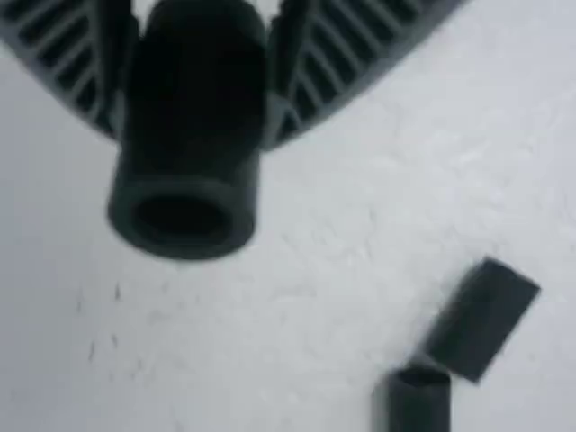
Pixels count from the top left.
distance camera to point (379, 395) (inches)	8.0
